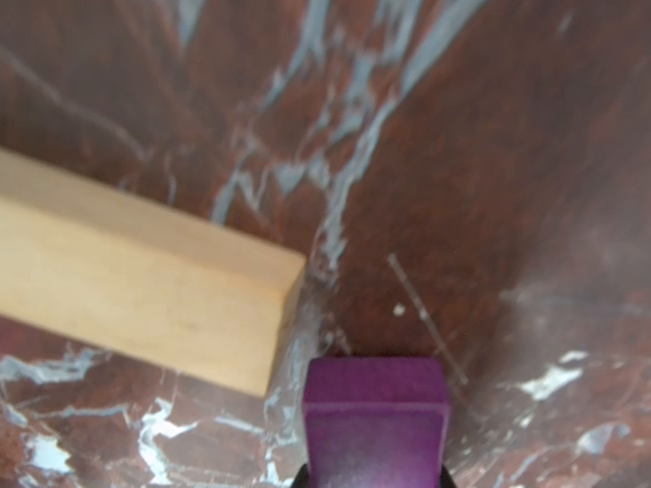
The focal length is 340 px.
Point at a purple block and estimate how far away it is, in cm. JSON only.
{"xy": [376, 407], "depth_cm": 6.4}
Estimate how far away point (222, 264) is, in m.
0.056
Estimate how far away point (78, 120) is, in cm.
5.9
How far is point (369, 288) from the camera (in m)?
0.070
